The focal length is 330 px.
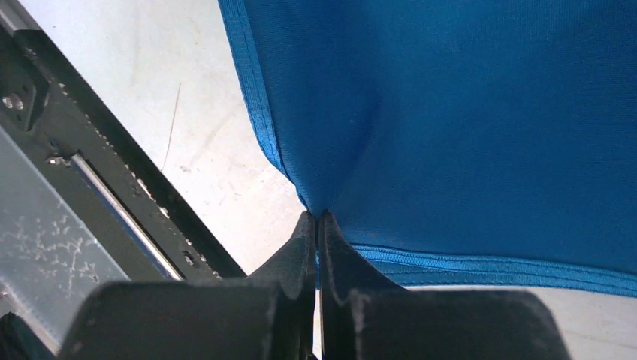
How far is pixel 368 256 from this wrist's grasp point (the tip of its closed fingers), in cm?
4.0

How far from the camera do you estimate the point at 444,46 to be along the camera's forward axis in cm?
12.8

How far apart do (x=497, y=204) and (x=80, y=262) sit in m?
0.42

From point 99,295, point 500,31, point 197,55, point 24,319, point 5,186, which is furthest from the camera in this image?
point 24,319

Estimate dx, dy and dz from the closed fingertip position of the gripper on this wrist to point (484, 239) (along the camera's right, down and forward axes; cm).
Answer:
(7.8, 1.1, 0.1)

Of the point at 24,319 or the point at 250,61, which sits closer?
the point at 250,61

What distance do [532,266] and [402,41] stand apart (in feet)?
0.38

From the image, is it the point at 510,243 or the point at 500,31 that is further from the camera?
the point at 510,243

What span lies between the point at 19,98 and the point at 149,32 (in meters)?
0.16

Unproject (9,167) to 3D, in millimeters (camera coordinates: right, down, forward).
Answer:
(-333, -14, 343)

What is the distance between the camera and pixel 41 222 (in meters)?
0.36

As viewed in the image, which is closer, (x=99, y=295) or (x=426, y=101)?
(x=99, y=295)

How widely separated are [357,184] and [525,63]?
83mm

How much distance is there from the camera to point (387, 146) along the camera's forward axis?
15.0cm

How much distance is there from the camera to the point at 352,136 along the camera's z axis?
0.489ft

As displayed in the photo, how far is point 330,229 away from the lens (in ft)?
0.39

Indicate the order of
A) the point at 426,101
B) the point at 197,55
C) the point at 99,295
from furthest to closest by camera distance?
the point at 197,55 > the point at 426,101 > the point at 99,295

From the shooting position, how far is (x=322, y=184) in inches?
5.72

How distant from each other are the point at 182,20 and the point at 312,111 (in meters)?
0.10

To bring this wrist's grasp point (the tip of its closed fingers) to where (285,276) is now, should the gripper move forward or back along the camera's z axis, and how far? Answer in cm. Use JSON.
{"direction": "back", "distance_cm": 7.2}

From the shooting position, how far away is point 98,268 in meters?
0.35

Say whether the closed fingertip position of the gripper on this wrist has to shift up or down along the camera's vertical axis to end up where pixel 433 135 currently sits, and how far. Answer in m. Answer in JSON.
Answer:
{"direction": "up", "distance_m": 0.037}

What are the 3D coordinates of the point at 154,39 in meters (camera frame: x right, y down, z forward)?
(-0.100, -0.084, 0.192)

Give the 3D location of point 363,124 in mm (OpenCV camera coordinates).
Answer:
(20, -25, 149)

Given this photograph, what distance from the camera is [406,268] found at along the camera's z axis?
0.554 ft

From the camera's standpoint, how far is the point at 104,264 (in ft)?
1.11

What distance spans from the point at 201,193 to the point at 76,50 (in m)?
0.13
